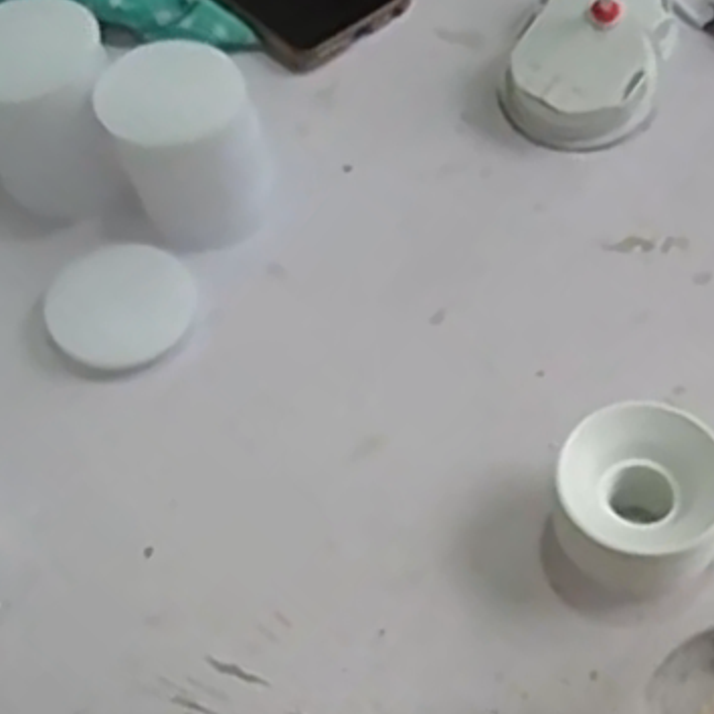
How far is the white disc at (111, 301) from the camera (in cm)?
53.5
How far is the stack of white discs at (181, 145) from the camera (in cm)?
54.0
